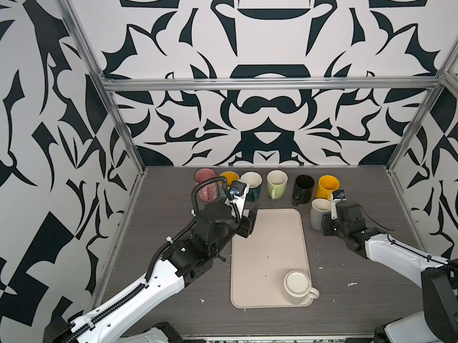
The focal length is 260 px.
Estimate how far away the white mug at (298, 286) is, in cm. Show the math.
Endpoints: (285, 295), (310, 278)
Real size ≈ 9.3 cm
Size in pixels = √((310 − 285)² + (295 − 278)²) = 30 px
Depth = focal length × real size ÷ size in pixels = 260 × 9.3 ÷ 30 = 80.6 cm
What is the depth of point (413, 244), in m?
0.997
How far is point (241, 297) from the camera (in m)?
0.851
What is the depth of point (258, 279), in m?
0.885
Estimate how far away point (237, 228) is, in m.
0.637
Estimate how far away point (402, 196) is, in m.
1.201
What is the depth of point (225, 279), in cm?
90.7
